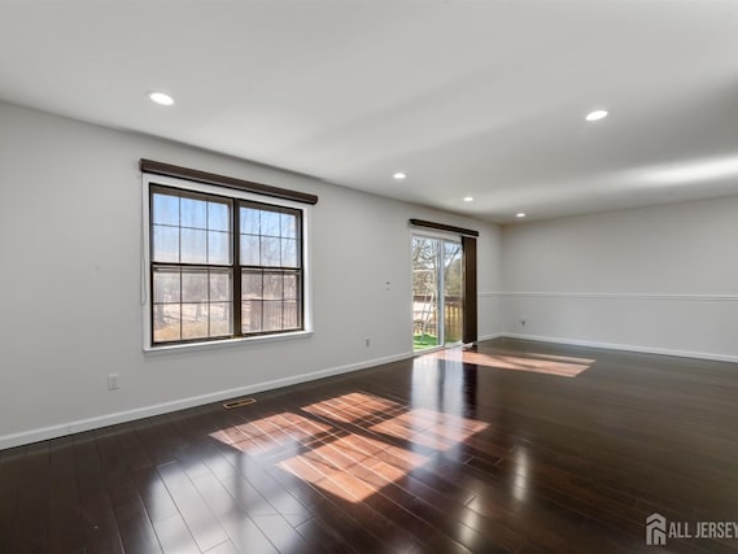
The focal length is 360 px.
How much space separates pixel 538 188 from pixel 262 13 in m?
4.22

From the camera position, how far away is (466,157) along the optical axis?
12.2ft

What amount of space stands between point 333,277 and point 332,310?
43 cm

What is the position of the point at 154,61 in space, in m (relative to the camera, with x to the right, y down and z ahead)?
(-1.25, -1.25, 2.12)

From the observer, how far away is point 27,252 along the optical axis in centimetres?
267

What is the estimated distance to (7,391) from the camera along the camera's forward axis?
2592mm

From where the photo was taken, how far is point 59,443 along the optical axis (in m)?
2.68

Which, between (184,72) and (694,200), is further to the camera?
(694,200)

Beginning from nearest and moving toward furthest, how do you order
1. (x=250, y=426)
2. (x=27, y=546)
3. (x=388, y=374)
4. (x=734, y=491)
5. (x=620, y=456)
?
(x=27, y=546) < (x=734, y=491) < (x=620, y=456) < (x=250, y=426) < (x=388, y=374)

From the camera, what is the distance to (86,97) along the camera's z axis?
2.53m

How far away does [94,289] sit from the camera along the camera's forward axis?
294 cm

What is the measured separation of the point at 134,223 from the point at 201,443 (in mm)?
1922

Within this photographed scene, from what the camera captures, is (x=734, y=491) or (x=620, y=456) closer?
(x=734, y=491)

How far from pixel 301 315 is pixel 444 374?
1.96m

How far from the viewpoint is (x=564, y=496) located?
1997 millimetres

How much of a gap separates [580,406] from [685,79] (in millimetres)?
2703

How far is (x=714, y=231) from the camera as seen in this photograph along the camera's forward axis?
5.42 m

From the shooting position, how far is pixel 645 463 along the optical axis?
236cm

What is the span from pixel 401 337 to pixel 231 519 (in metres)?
3.91

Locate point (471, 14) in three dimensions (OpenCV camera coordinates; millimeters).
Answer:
(492, -1257, 1748)

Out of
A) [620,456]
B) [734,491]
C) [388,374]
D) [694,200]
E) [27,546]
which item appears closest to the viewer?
[27,546]

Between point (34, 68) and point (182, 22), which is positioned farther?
point (34, 68)

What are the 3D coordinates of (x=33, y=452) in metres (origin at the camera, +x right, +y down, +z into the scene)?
(-2.35, 1.23, 2.54)
